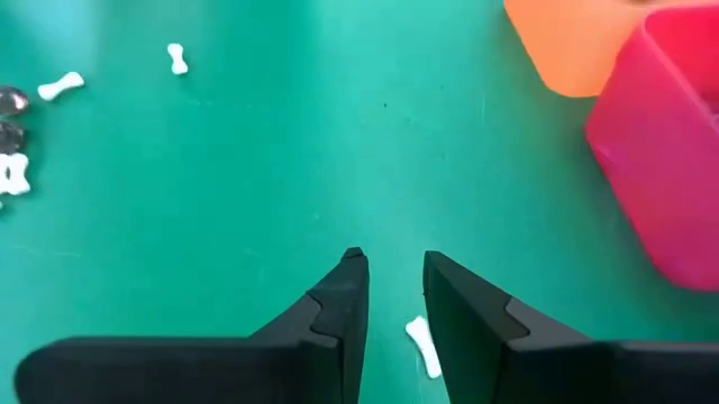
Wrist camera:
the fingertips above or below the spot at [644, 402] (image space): Above
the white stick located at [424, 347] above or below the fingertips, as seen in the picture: Below
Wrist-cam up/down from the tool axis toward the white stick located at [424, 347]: Down
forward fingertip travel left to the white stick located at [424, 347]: 0.038 m
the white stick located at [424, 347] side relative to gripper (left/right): Right
